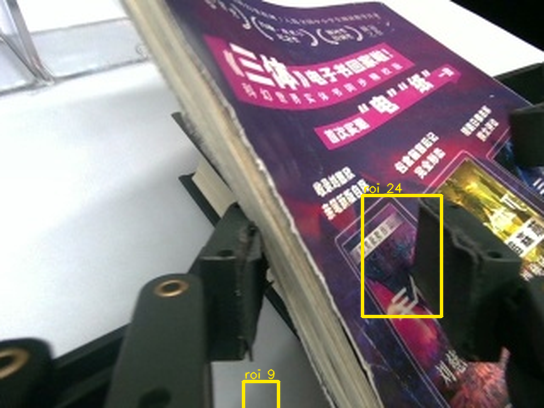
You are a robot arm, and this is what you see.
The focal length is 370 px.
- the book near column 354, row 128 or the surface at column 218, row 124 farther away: The book near column 354, row 128
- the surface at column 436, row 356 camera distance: 8.3 centimeters
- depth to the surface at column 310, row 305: 9.5 centimeters
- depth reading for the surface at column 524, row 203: 13.2 centimeters
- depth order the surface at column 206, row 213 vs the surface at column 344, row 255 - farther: The surface at column 206, row 213
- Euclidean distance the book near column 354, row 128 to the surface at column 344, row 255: 5.7 centimeters
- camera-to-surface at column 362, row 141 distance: 13.9 centimeters
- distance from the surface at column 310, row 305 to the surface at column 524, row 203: 9.8 centimeters
